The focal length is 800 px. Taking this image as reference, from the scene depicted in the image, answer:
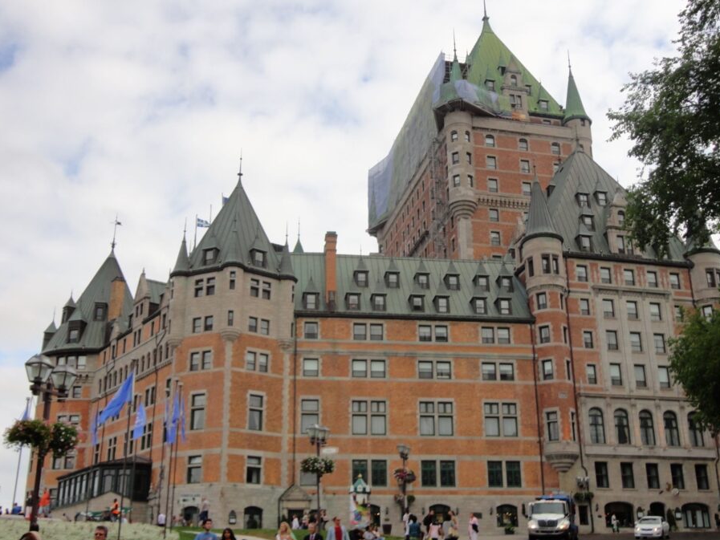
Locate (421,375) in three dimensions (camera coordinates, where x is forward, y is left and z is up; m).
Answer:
(61.60, -4.72, -8.14)

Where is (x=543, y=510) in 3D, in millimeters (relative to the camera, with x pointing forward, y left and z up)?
(42672, -9897, -12967)

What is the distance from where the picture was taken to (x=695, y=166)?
26.9m

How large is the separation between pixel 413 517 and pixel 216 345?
96.7 feet

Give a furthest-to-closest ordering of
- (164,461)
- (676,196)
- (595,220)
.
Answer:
(595,220)
(164,461)
(676,196)

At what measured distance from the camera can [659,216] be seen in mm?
28640

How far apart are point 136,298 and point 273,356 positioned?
17.9m

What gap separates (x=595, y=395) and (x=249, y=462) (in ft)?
89.2

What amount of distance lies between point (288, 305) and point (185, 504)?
1641 centimetres

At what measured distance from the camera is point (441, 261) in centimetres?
7037

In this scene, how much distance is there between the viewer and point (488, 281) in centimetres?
6760

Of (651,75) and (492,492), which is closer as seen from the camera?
(651,75)

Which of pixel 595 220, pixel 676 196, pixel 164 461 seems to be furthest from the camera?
pixel 595 220

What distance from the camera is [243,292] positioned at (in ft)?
196

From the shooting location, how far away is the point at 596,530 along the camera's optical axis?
192ft

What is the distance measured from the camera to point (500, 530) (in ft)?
189

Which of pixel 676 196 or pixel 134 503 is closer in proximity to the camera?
pixel 676 196

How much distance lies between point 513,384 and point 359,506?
1045 inches

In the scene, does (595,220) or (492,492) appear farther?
(595,220)

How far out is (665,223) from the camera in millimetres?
28555

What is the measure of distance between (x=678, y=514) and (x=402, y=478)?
89.3 ft

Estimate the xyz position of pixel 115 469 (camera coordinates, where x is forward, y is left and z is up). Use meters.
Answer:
(60.37, 18.50, -15.11)

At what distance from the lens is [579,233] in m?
67.9
